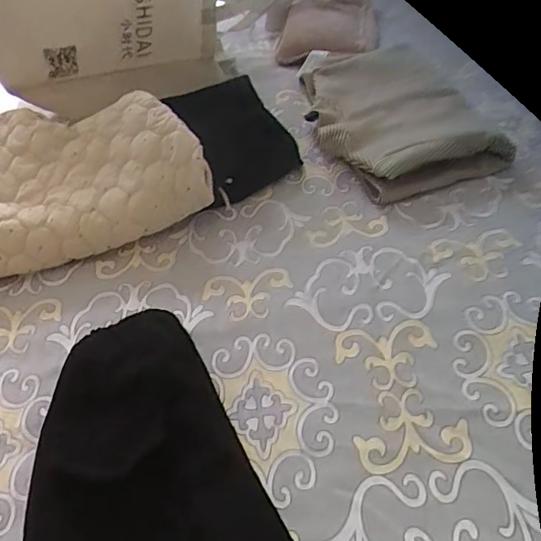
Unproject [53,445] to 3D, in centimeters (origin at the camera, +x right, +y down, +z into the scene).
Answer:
(-18.6, 15.0, 44.6)

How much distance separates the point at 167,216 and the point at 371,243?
0.862 ft

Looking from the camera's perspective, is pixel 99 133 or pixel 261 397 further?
pixel 99 133

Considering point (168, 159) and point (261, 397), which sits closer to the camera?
point (261, 397)

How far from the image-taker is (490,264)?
23.75 inches

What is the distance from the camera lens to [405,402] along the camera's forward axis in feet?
1.666

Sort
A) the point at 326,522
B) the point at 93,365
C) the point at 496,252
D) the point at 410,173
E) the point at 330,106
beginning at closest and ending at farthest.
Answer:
1. the point at 326,522
2. the point at 93,365
3. the point at 496,252
4. the point at 410,173
5. the point at 330,106

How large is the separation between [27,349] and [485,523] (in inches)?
19.64

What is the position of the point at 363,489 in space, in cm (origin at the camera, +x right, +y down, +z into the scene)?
(8.2, 19.4, 45.9)

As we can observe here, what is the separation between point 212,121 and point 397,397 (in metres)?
0.568

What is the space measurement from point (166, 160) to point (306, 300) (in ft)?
0.823

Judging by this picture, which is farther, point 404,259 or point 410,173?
point 410,173

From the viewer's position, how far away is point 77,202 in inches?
25.93

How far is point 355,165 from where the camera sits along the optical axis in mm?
733

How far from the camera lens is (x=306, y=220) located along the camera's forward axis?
0.700 meters

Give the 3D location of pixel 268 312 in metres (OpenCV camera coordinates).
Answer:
(-0.002, 0.048, 0.593)

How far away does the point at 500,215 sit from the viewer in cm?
66.0

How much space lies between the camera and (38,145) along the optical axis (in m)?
0.734

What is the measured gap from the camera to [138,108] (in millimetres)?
689

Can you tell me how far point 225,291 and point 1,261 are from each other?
0.278 metres

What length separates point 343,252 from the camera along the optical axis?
648 millimetres

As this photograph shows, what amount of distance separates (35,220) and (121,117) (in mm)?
181

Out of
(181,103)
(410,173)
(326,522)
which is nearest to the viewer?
(326,522)
